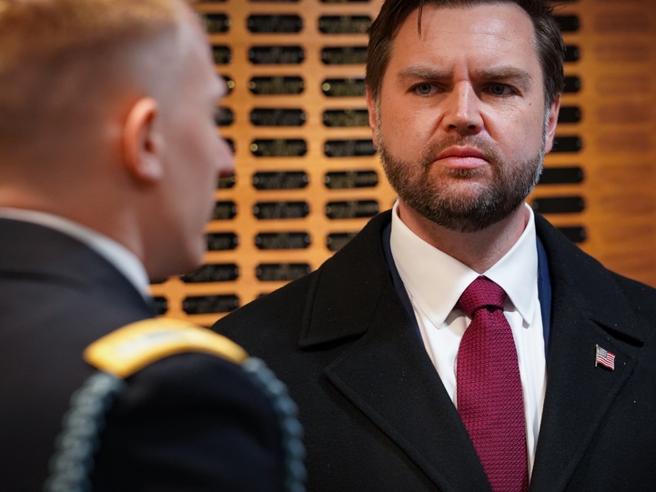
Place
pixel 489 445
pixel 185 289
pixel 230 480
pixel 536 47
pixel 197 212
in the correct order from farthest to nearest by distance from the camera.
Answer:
pixel 185 289
pixel 536 47
pixel 489 445
pixel 197 212
pixel 230 480

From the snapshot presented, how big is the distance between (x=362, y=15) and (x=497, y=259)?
1.74 m

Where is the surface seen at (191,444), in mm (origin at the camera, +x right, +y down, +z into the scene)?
(-120, 175, 826)

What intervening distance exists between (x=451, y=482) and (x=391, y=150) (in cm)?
74

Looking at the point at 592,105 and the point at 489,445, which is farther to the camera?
the point at 592,105

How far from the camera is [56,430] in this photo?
0.81 metres

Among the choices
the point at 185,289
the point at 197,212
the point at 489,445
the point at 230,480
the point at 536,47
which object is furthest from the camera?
the point at 185,289

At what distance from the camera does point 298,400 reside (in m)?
1.88

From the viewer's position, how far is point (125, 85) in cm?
93

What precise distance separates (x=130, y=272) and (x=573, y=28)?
2.97 metres

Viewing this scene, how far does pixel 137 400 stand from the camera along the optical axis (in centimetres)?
82

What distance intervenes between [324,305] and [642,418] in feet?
2.33

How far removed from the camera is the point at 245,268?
11.4ft

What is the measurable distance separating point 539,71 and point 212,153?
129cm

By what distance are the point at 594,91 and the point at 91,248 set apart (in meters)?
2.99

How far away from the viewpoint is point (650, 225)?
3.57 meters

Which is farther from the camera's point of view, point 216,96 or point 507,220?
point 507,220

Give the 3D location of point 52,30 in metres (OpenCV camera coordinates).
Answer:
(-0.27, -0.21, 0.91)

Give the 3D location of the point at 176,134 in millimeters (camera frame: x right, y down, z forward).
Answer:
(-159, -118, 981)

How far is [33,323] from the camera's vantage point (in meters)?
0.88

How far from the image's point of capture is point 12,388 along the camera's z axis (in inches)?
32.7

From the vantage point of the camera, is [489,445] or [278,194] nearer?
[489,445]

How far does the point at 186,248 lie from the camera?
102 centimetres
